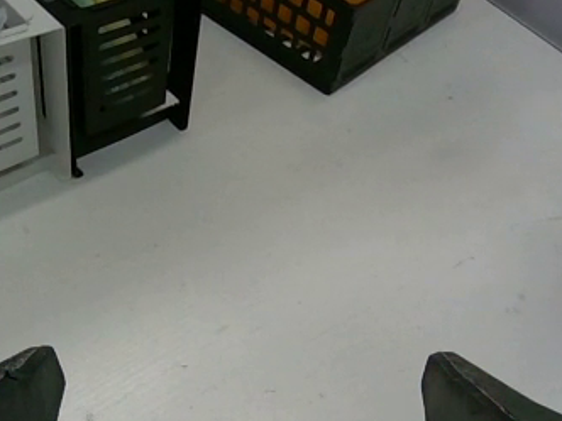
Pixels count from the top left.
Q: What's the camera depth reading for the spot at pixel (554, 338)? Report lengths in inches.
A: 19.2 inches.
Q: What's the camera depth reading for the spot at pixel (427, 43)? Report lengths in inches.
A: 28.5 inches.
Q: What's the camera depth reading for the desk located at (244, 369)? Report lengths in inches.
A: 16.5 inches.
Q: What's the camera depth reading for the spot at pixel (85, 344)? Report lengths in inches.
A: 16.1 inches.
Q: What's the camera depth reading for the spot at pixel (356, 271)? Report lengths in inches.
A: 19.4 inches.
